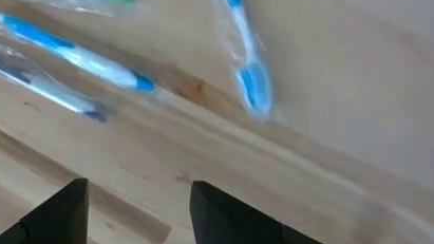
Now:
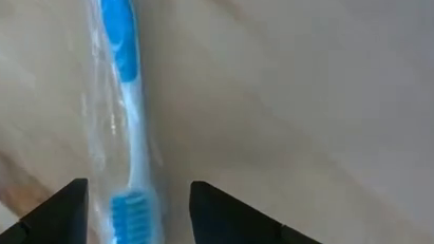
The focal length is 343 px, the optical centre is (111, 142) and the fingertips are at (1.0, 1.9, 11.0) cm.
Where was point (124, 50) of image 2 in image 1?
out of view
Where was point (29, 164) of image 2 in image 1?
[186, 69]
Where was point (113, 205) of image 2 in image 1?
[241, 72]
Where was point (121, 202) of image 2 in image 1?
[246, 71]
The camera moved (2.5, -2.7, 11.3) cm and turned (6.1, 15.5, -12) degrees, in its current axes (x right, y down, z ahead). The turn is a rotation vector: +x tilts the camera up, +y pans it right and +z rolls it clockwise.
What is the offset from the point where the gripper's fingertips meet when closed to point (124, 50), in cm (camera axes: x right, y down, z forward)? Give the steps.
In image 1: out of view, so can't triangulate
Depth by eye ≈ 11.5 cm
Right of the camera = (x - centre x) × depth / focal length = (124 - 111) × 11.5 / 343 = 0.4 cm
Down from the camera = (y - centre y) × depth / focal length = (50 - 142) × 11.5 / 343 = -3.1 cm
From the fingertips = (right, down, depth) - fingertips = (0.4, -3.1, 11.5) - (1.0, 1.9, 11.0) = (-0.6, -5.0, 0.5) cm
If I closed now, would that point be between the fingertips? no
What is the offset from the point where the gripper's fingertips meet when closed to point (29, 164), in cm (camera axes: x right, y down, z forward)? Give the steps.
In image 1: (186, 69)
Lens distortion: small
With the camera's turn undone = (186, 69) rotated by (-6.1, -15.5, 12) degrees = (101, 115)
Disparity in x = 101 - 29 = 72 px
Pixels from centre = 101 - 111 = -10 px
Depth = (focal length × move right - pixels from centre × move ahead) / disparity = (343 × 2.5 - (-10) × 11.3) / 72 = (857.5 - (-113)) / 72 = 970.5 / 72 = 13.5 cm
Right of the camera = (x - centre x) × depth / focal length = (29 - 111) × 13.5 / 343 = -3.2 cm
Down from the camera = (y - centre y) × depth / focal length = (164 - 142) × 13.5 / 343 = 0.9 cm
From the fingertips = (right, down, depth) - fingertips = (-3.2, 0.9, 13.5) - (1.0, 1.9, 11.0) = (-4.2, -1.0, 2.5) cm
If I closed now, would that point be between the fingertips? no
